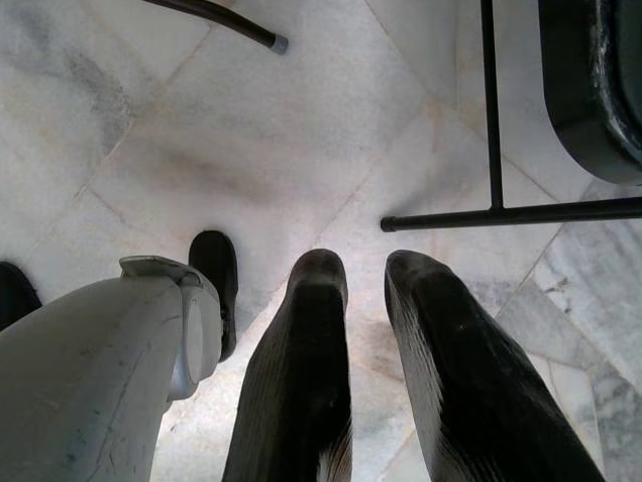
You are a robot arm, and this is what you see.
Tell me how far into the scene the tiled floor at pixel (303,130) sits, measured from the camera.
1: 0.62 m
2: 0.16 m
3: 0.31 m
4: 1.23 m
1
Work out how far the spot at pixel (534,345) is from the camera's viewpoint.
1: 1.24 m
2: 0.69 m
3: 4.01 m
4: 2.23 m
2
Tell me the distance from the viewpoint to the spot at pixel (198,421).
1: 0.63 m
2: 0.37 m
1
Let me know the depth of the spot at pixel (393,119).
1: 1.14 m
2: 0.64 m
2
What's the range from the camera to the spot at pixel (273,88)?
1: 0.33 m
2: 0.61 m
2
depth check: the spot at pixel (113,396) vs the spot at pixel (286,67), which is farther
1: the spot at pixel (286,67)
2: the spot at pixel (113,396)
1
